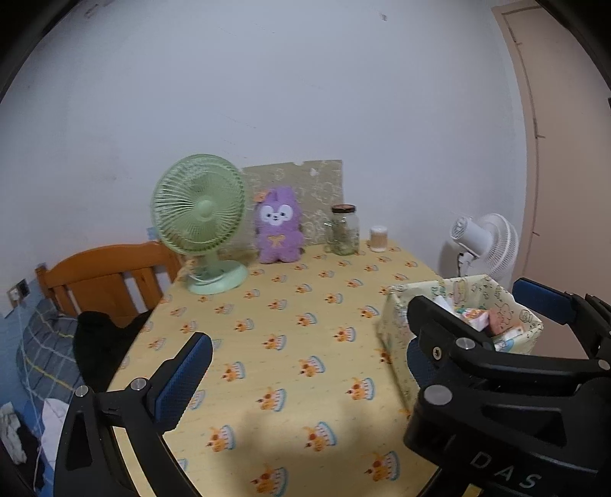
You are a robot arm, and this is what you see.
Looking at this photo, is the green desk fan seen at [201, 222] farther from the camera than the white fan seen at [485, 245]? no
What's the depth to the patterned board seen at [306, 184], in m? 0.722 m
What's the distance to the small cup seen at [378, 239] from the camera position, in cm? 69.7 cm
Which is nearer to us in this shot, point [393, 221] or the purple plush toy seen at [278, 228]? the purple plush toy seen at [278, 228]
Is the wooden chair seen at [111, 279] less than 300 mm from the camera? no
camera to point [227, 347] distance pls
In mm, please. 374 mm
